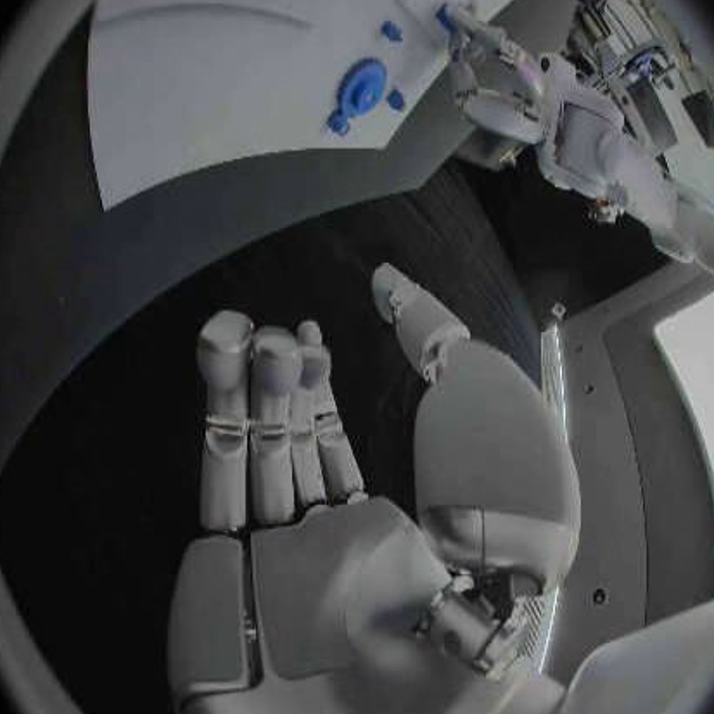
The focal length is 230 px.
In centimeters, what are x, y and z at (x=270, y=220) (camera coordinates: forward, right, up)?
(30.7, -12.6, 15.9)

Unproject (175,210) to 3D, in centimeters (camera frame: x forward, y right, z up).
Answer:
(16.1, -16.6, 10.8)

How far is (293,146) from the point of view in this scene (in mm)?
211

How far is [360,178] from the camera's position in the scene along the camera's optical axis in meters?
0.408

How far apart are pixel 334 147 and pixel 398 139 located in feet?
0.555

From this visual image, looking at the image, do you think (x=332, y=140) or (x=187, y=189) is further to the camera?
(x=332, y=140)

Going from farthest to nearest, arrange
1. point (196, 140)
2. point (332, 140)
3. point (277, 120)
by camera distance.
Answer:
point (332, 140) > point (277, 120) > point (196, 140)

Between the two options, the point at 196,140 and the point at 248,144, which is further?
the point at 248,144

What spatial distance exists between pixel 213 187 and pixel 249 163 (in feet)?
0.134

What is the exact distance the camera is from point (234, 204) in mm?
223

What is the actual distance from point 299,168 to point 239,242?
0.382 ft

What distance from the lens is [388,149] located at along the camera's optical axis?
1.207ft

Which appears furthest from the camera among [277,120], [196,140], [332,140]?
[332,140]

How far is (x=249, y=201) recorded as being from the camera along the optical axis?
0.786 feet

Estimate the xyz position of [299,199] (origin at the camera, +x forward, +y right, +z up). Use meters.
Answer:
(0.321, -0.088, 0.192)

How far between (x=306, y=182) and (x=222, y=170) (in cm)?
15.0

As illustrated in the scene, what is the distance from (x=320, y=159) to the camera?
0.274m

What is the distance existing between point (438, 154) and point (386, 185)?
0.212 meters

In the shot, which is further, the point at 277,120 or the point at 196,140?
the point at 277,120

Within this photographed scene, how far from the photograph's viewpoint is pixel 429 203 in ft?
5.134

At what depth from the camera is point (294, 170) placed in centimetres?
25.4

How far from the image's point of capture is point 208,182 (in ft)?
0.555

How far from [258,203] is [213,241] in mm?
67
